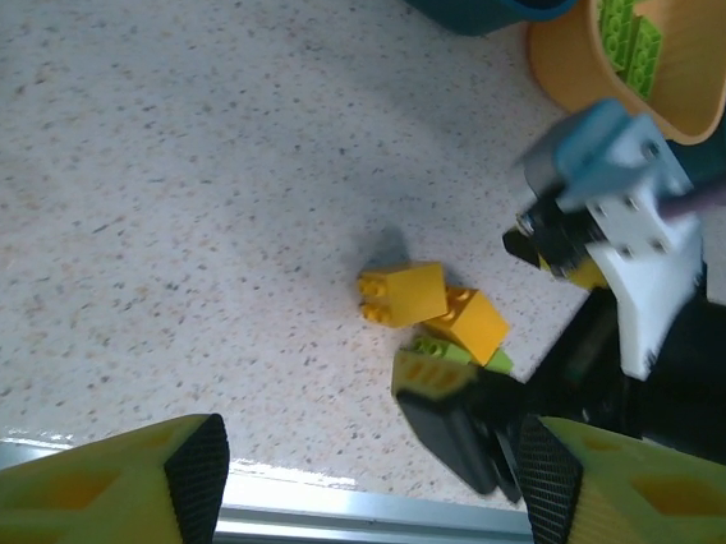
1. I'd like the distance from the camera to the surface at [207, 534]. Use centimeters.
roughly 8.6 cm
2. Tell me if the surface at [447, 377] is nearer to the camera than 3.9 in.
nope
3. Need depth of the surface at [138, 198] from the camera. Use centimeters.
roughly 24.2 cm
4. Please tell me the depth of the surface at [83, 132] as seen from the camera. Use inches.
roughly 9.0 in
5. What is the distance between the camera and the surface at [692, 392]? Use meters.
roughly 0.158 m
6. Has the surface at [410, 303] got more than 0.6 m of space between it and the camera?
nope
